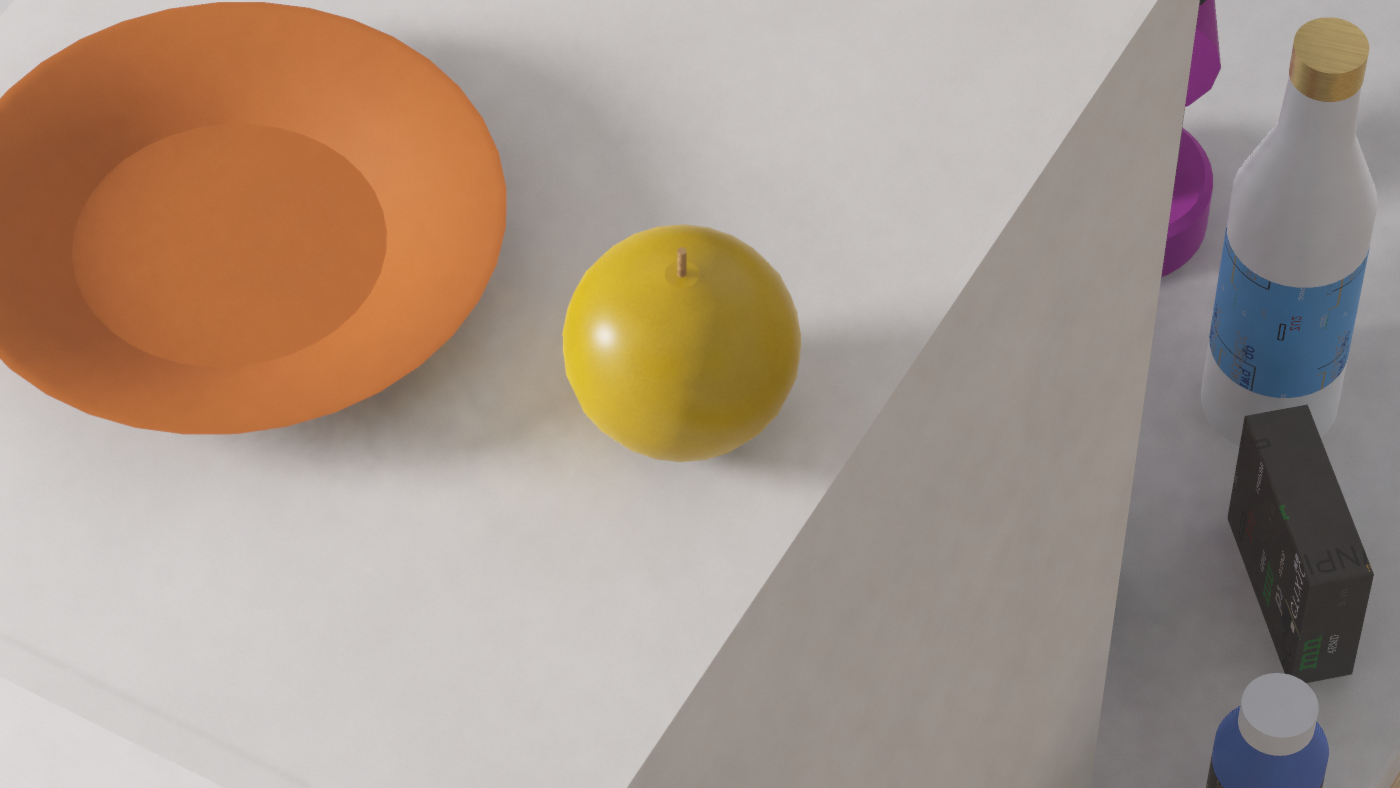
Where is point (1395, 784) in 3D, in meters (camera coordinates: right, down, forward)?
(0.459, 0.258, 2.923)

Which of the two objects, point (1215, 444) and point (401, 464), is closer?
point (401, 464)

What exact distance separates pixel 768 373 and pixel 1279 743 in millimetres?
547

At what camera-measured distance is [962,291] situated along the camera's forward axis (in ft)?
4.283

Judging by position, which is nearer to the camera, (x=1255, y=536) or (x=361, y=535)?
(x=361, y=535)

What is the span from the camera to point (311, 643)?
48.31 inches

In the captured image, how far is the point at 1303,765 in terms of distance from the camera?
1.731 meters

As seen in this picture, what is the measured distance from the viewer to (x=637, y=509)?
125.5 cm

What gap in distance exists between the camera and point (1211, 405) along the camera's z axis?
6.306 feet

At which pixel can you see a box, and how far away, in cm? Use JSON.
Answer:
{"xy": [1299, 544], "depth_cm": 180.0}

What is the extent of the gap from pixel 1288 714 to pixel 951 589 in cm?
31.9

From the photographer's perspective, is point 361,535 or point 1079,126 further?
point 1079,126

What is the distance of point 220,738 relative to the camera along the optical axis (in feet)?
3.963

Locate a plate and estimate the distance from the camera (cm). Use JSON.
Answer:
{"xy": [238, 217], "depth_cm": 131.5}

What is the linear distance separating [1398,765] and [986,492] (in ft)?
1.553

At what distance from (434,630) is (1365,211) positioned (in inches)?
27.30

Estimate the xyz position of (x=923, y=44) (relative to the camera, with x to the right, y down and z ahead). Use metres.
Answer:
(0.069, -0.108, 1.363)

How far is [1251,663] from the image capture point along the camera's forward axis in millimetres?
1854

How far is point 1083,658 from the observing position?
1682 millimetres
